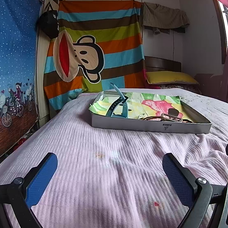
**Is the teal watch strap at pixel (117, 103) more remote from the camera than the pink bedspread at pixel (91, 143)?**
yes

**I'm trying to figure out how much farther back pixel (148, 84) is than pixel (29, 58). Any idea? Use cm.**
50.5 centimetres

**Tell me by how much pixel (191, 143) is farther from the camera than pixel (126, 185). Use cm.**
11.8 centimetres

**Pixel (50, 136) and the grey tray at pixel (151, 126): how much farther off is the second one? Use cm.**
7.1 centimetres

